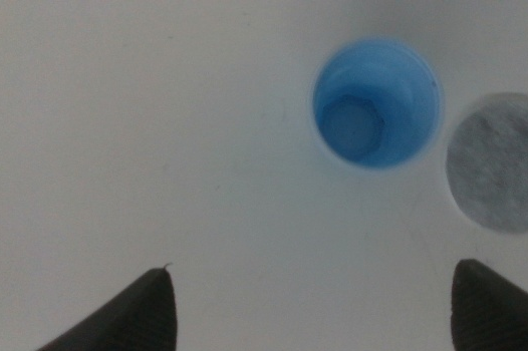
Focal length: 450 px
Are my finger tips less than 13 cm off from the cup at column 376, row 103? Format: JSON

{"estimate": false}

